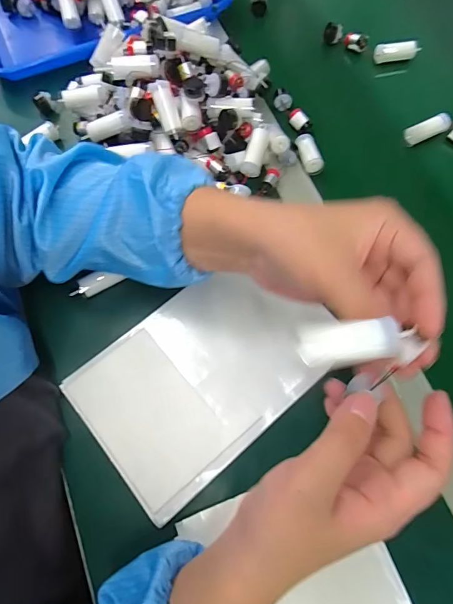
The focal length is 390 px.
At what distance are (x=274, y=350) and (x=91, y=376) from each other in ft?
0.565

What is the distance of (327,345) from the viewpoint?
191mm

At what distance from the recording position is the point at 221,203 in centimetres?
26.7

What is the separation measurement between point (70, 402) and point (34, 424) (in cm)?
4.8

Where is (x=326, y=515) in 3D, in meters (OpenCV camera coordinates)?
(0.054, 0.115, 0.208)

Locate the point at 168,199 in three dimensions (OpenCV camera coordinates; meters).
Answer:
(-0.041, -0.073, 0.274)

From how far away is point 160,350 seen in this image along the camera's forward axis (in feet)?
1.203

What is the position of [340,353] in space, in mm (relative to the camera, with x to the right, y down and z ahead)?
(56, 25, 191)

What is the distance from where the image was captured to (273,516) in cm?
20.8

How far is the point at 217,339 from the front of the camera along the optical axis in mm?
375

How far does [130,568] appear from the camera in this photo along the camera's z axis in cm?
26.8

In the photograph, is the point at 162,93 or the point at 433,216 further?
the point at 433,216

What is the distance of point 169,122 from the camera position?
1.338ft

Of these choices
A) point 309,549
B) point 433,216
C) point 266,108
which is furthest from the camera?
point 433,216

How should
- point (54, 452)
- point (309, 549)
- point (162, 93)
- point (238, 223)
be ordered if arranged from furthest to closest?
1. point (162, 93)
2. point (54, 452)
3. point (238, 223)
4. point (309, 549)

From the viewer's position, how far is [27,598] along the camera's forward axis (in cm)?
25.9

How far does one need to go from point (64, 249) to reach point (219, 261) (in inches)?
5.21

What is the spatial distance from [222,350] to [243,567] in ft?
0.610

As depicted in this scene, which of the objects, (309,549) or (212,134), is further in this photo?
(212,134)

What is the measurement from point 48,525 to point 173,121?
15.38 inches

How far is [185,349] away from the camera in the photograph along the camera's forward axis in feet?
1.215

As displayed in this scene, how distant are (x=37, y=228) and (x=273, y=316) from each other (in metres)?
0.221

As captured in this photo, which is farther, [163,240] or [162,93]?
[162,93]
